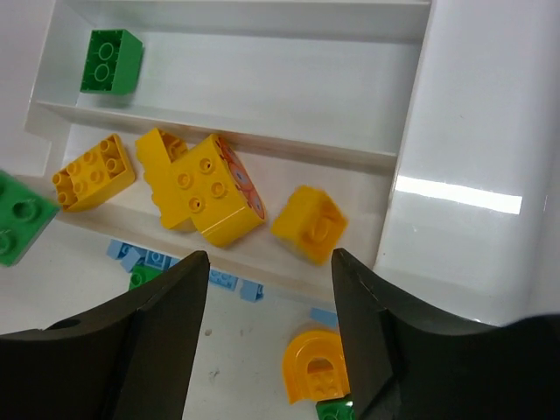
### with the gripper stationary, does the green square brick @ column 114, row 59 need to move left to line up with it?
nope

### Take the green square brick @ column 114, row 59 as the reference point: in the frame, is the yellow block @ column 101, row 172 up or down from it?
down

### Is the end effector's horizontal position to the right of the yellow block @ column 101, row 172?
yep

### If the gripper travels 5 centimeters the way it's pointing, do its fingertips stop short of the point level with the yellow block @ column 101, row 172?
yep

